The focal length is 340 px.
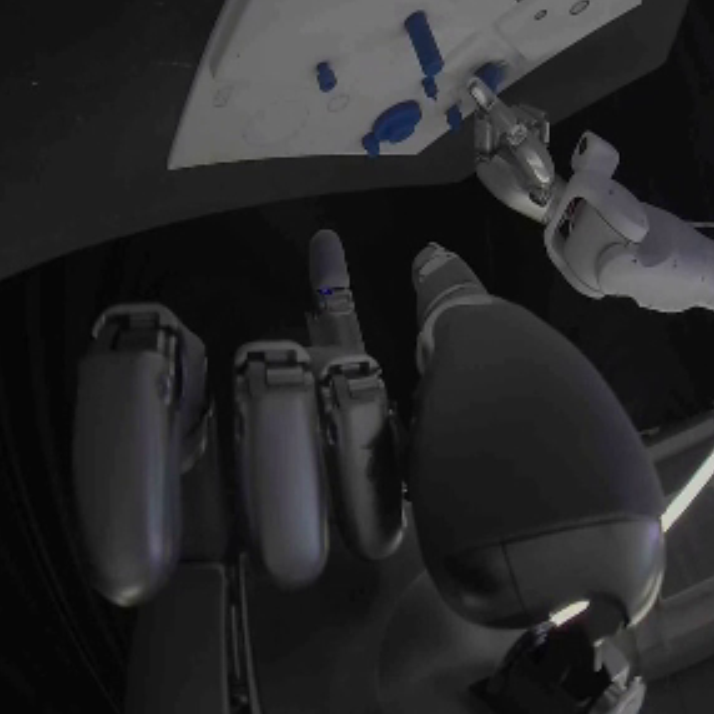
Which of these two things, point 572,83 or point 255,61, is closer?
point 255,61

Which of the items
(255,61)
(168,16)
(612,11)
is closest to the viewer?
(168,16)

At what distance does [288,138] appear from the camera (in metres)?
0.309

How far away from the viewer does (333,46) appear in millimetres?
191

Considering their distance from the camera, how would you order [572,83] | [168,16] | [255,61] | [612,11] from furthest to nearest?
[572,83] → [612,11] → [255,61] → [168,16]

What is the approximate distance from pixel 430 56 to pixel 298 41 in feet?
0.297

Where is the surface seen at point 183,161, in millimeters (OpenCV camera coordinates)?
(-162, -136, 263)

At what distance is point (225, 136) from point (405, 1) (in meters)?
0.176

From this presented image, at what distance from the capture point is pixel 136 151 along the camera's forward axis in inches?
8.81

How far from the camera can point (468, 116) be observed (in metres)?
0.429

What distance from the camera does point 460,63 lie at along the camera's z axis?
27.6 centimetres

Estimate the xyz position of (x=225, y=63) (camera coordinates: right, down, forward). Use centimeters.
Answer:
(-8.6, -14.0, 16.7)

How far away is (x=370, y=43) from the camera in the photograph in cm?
20.1

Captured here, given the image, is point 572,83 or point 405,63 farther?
point 572,83

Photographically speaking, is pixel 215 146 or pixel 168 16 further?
pixel 215 146

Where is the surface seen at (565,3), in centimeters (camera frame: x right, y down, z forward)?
(18.8, -26.7, 20.0)

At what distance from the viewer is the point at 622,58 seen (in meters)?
0.346

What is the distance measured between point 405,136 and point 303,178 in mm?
149

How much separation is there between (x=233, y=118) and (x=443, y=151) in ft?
1.402

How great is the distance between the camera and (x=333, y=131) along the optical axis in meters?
0.331

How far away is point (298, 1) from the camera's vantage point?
14.6 centimetres

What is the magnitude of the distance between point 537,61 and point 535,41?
6.6 centimetres

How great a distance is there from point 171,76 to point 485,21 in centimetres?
26.0
